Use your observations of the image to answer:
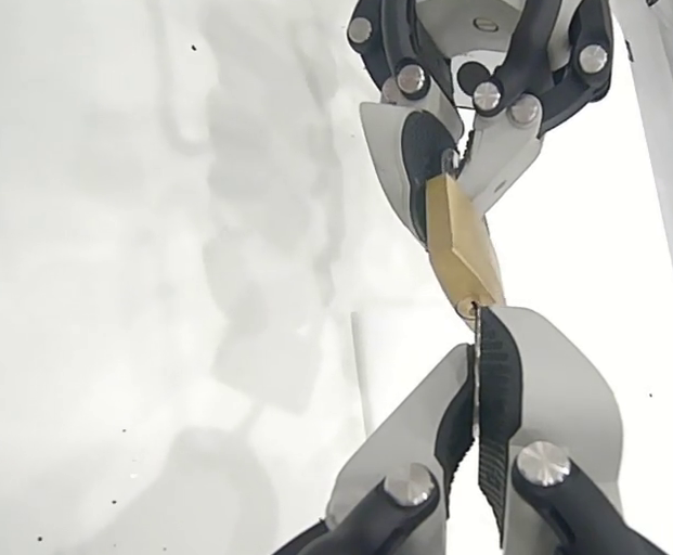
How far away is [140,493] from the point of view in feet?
0.65

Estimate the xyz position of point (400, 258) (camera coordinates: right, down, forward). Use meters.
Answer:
(0.036, -0.012, 0.291)

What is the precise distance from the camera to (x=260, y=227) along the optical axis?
25.7 cm

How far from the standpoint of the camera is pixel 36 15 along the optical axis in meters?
0.24

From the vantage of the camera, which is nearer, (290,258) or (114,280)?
(114,280)

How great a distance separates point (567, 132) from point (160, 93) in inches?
12.39

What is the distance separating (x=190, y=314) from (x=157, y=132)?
0.266ft

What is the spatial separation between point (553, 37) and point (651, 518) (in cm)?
35.8

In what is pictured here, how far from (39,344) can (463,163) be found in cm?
16.0

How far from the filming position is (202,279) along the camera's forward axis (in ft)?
0.78

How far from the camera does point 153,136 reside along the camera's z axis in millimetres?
247

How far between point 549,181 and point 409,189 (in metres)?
0.27

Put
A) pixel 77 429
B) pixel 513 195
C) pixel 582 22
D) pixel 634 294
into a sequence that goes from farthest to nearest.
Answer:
pixel 634 294 → pixel 513 195 → pixel 77 429 → pixel 582 22

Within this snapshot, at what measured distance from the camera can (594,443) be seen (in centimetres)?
8.3

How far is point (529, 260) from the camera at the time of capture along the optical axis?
0.35 m

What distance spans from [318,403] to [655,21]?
3129 millimetres

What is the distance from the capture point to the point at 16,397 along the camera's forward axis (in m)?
0.19

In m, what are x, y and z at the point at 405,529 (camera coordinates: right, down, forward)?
(0.010, 0.039, 0.077)

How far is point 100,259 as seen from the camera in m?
0.22

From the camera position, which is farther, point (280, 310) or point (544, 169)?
point (544, 169)

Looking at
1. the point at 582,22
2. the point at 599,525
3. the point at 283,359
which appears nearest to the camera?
the point at 599,525

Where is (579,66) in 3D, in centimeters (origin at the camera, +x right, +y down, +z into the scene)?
(7.3, -6.5, 15.3)

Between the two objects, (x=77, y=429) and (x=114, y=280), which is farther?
(x=114, y=280)
